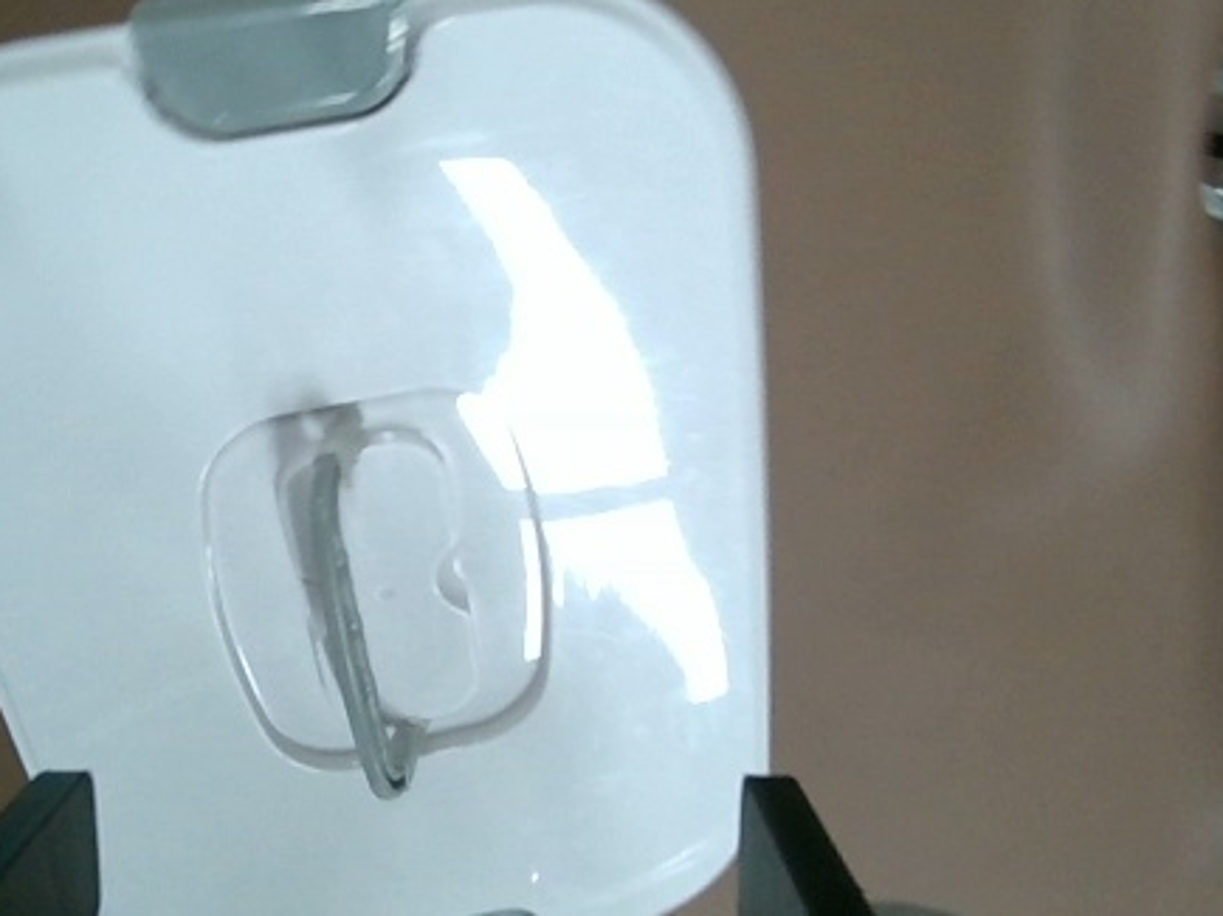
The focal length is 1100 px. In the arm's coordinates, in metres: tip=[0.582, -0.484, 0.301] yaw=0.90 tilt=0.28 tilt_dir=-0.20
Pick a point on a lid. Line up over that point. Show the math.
Lid: at (317, 379)
Spot straight below the gripper: (369, 356)
Offset right in the picture ≈ -0.016 m
Offset up in the picture ≈ 0.036 m (as if seen from straight overhead; perspective puts the point's pixel below the landing spot)
Picture right, in the arm's axes = (cos(yaw), sin(yaw)) = (cos(0.90), sin(0.90)) = (0.622, 0.783)
Picture up, in the arm's axes = (-sin(yaw), cos(yaw)) = (-0.783, 0.622)
Move = offset right × picture right + offset up × picture up = -0.016 × (0.622, 0.783) + 0.036 × (-0.783, 0.622) = (-0.038, 0.010) m
New position = tip + move = (0.582, -0.484) + (-0.038, 0.010) = (0.544, -0.474) m
Distance to move = √((-0.038)² + 0.010²) = 0.039 m
Lined up before moving (within 0.02 m)? 0.039 ≥ 0.02, so no
